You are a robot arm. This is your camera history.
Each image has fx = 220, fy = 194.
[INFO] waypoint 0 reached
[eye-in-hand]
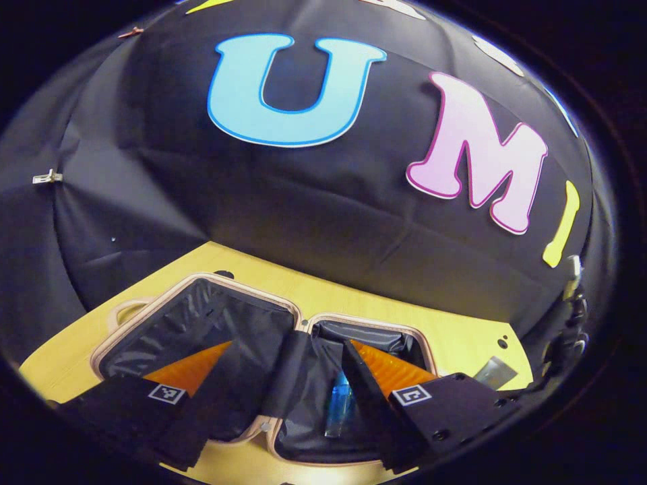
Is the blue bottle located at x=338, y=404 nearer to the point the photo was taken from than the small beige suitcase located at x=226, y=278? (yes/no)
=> yes
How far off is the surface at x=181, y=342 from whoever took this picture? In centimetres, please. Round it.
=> 23 centimetres
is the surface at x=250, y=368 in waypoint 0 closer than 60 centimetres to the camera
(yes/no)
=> yes
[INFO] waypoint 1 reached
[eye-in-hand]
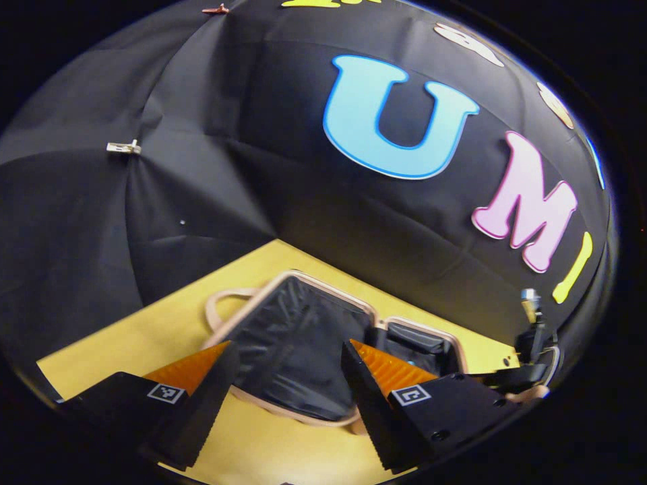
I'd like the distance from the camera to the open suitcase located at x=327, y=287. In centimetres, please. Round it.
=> 46 centimetres
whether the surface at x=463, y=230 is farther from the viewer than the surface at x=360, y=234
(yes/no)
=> no
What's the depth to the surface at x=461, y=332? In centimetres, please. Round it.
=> 55 centimetres
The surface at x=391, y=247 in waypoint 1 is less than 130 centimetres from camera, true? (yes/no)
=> yes
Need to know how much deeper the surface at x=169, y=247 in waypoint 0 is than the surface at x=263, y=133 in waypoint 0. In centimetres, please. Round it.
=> 22 centimetres
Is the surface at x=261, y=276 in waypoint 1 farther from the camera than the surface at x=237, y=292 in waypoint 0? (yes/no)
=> yes
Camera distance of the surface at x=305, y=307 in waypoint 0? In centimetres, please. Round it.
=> 46 centimetres
